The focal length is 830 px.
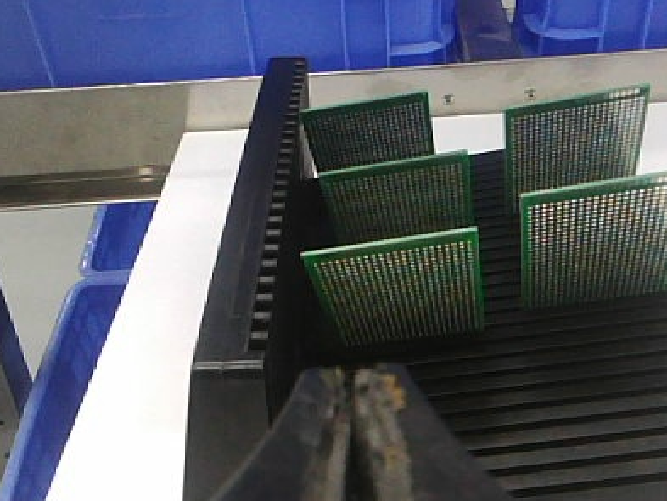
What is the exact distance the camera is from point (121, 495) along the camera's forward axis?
0.315 m

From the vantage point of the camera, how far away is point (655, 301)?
13.12 inches

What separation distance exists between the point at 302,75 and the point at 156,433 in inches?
7.36

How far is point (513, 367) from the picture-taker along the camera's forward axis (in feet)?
1.029

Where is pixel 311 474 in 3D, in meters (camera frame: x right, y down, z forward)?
(-0.002, 0.024, 0.091)

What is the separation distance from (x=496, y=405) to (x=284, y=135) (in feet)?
0.461

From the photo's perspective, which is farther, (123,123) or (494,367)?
(123,123)

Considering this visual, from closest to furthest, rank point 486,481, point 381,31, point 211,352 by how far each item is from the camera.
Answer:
1. point 486,481
2. point 211,352
3. point 381,31

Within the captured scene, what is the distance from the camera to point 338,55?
1.861ft

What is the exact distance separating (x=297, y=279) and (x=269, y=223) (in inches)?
1.05

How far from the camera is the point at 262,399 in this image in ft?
0.759

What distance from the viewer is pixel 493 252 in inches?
14.96

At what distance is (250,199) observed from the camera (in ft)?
0.986

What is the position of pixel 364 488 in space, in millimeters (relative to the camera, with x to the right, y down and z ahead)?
(4, 30, 106)

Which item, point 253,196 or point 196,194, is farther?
point 196,194

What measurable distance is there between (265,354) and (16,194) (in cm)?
46.1

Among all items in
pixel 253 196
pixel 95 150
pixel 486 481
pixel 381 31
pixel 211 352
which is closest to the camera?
pixel 486 481

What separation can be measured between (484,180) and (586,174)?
0.196ft

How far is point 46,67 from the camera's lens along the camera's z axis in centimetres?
56.7

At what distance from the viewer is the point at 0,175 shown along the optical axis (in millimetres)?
613

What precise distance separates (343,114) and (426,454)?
0.303 meters

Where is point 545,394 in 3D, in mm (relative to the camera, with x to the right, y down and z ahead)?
(76, 52, 300)

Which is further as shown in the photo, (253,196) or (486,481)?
(253,196)
